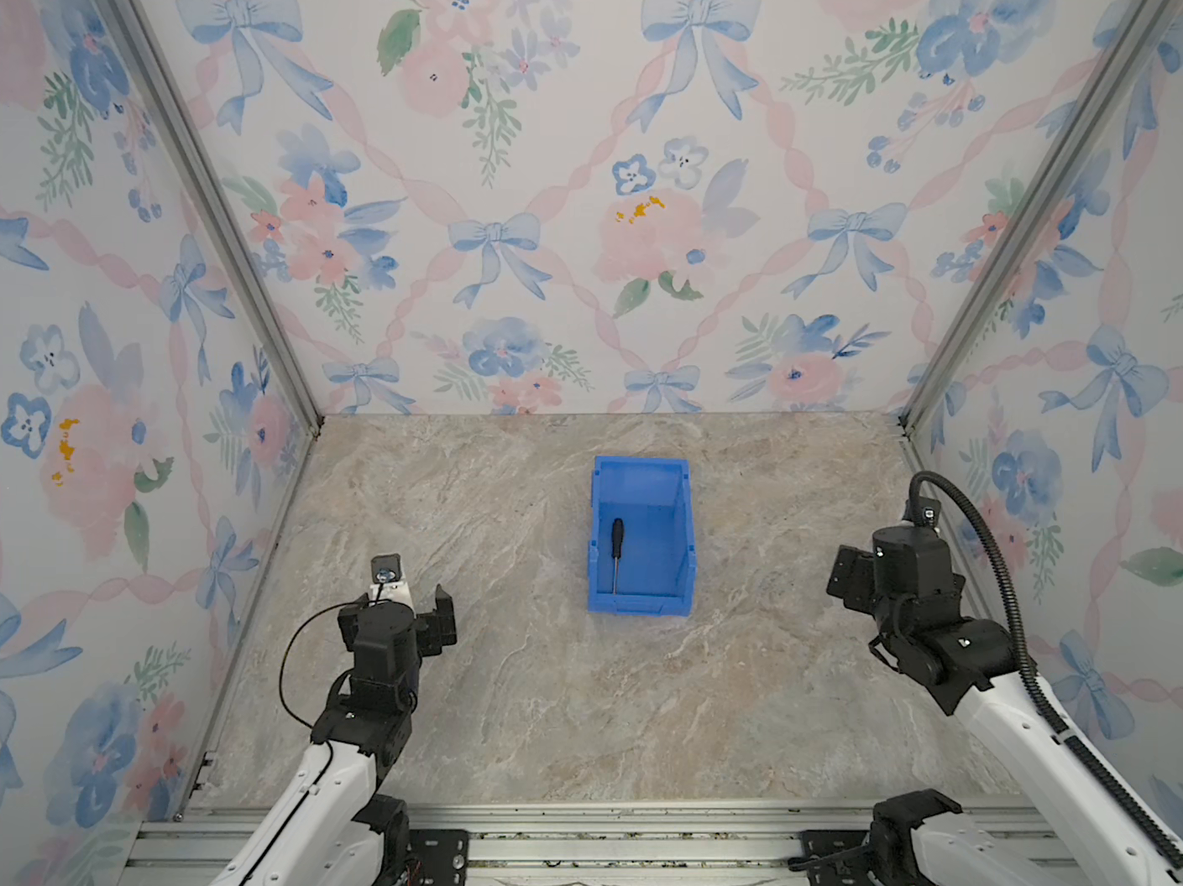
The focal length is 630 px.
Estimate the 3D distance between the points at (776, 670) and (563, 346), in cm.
65.0
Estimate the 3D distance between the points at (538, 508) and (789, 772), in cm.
55.5
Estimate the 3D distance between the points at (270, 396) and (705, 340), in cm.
78.5
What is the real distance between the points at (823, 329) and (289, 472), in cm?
101.9
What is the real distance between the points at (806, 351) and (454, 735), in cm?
87.4
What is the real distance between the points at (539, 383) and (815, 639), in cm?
66.0
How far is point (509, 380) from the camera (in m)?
1.194
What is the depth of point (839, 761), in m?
0.836
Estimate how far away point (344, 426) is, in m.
1.230
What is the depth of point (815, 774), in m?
0.824
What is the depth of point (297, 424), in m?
1.229
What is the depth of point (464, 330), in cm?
110.5
